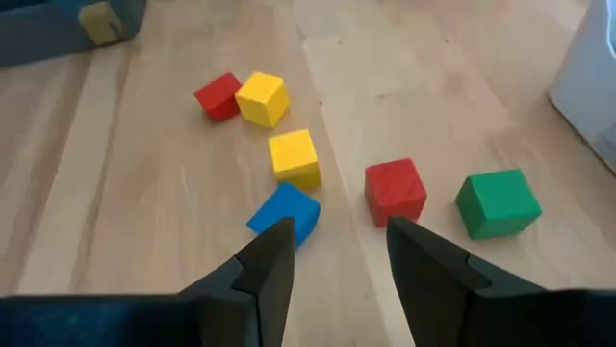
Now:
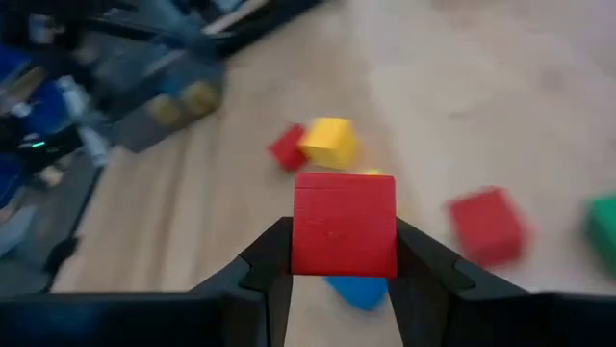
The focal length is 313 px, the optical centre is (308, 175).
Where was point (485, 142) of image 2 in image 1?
[399, 123]
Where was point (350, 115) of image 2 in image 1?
[283, 77]
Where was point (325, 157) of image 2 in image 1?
[256, 113]
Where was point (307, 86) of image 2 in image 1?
[240, 39]
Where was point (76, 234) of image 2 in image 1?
out of view
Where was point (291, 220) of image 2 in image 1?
on the gripper
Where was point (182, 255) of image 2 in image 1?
[72, 196]
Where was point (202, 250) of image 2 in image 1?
[101, 192]
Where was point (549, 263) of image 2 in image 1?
[434, 223]
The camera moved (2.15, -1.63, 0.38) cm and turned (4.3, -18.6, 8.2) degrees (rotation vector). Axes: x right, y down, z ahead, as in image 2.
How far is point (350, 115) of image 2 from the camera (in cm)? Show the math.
Same point in image 1: (283, 77)
Lens distortion: small
With the camera's turn undone = (283, 77) rotated by (-4.3, 18.6, -8.2) degrees = (373, 98)
Shift in x = 373 - 350 = 23 px
Pixels from centre = 373 - 308 = 65 px
Depth = (focal length × move right - pixels from centre × move ahead) / shift = (313 × 2.15 - 65 × 0.38) / 23 = (672.95 - 24.7) / 23 = 648.25 / 23 = 28.2 cm
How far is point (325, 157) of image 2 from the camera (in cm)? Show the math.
Same point in image 1: (256, 113)
Lens distortion: small
With the camera's turn undone = (256, 113) rotated by (-4.3, 18.6, -8.2) degrees = (352, 138)
Shift in x = 352 - 325 = 27 px
Pixels from centre = 352 - 308 = 44 px
Depth = (focal length × move right - pixels from centre × move ahead) / shift = (313 × 2.15 - 44 × 0.38) / 27 = (672.95 - 16.72) / 27 = 656.23 / 27 = 24.3 cm
